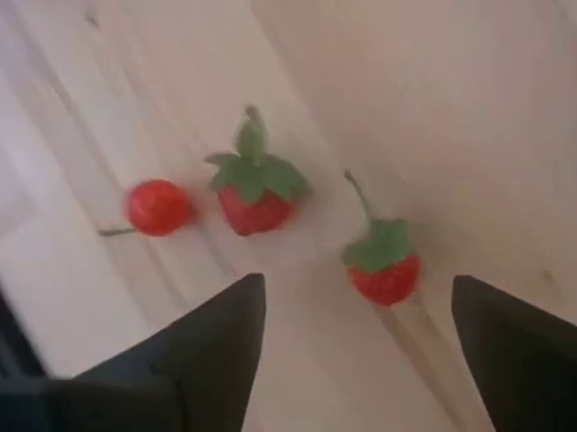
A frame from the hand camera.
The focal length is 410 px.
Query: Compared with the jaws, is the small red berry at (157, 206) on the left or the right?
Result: left
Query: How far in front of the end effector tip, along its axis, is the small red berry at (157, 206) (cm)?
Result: 5.9 cm
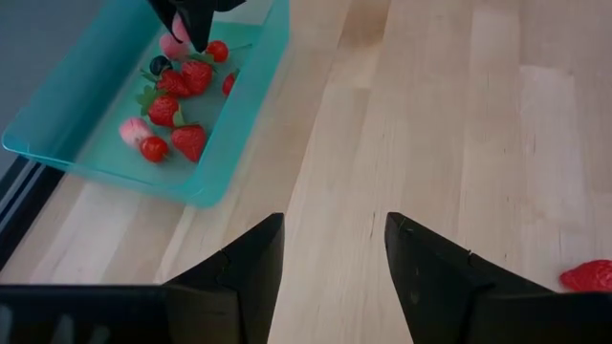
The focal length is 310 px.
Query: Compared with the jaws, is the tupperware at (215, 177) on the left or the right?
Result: left
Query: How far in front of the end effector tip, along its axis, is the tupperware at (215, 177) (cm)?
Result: 14.6 cm
